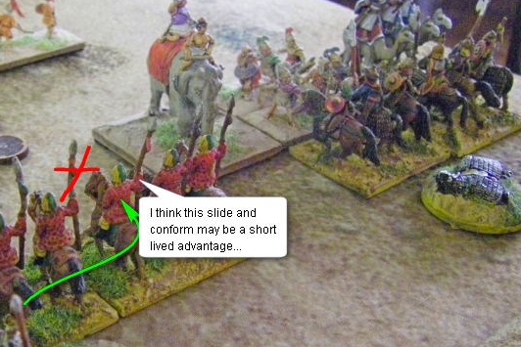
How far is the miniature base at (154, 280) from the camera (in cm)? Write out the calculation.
Endpoints: (88, 244), (243, 260)
Real size ≈ 3.9 cm
Size in the image = √((243 − 88)² + (260 − 244)²) = 156 px
Focal length ≈ 830 px
Distance = focal length × real size ÷ size in the image = 830 × 3.9 ÷ 156 = 20.8 cm
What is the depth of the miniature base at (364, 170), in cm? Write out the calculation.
Endpoints: (288, 152), (451, 155)
Real size ≈ 5.0 cm
Size in the image = √((451 − 288)² + (155 − 152)²) = 163 px
Distance = focal length × real size ÷ size in the image = 830 × 5.0 ÷ 163 = 25.5 cm
